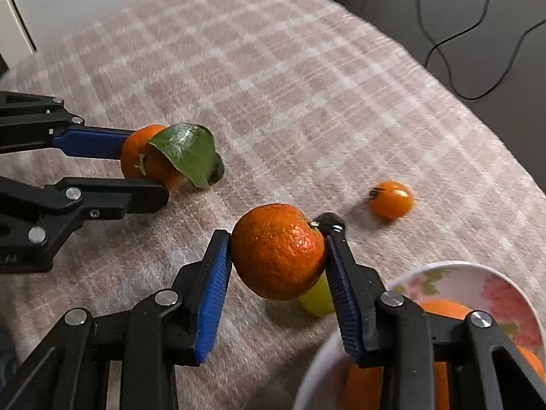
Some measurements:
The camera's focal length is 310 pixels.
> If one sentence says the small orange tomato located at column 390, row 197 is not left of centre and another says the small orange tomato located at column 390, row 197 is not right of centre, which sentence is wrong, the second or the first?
The second.
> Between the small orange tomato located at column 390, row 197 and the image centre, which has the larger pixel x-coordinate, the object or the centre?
The object.
